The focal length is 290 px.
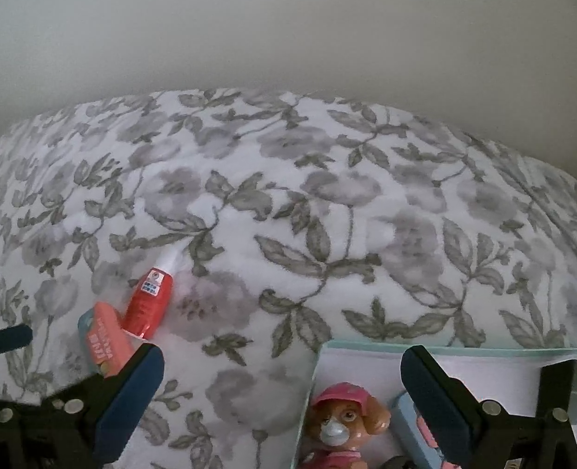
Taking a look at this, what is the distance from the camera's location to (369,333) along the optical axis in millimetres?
181

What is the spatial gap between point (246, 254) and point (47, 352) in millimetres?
205

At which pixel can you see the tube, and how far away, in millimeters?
(147, 302), 178 millimeters

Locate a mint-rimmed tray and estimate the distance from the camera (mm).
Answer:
(460, 354), 151 mm

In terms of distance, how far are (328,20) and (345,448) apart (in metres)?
0.415

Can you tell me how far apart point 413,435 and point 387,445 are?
0.022 meters

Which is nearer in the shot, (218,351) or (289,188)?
(218,351)

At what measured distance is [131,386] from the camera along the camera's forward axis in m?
0.070

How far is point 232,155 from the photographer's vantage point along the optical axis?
0.906ft

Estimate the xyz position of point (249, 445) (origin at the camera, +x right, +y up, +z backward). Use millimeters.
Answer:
(-24, -131, -143)

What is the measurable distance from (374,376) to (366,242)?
100 mm

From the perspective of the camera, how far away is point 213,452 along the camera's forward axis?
13.9 centimetres

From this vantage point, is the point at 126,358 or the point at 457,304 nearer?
the point at 126,358

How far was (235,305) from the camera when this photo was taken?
0.194 m

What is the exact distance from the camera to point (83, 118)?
370 mm

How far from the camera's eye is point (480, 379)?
5.99 inches

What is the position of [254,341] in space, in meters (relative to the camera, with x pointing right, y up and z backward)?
(-0.023, -0.071, -0.180)

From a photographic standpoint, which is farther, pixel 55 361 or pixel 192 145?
pixel 192 145

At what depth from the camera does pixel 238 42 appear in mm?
329
